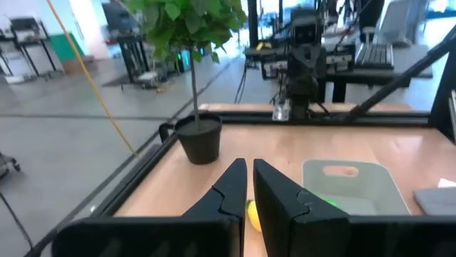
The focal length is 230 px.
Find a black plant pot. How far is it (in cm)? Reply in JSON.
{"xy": [200, 139], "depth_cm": 52.7}
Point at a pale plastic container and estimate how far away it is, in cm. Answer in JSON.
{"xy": [365, 193], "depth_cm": 42.5}
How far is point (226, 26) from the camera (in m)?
0.446
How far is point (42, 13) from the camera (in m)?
5.252
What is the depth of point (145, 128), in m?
2.890
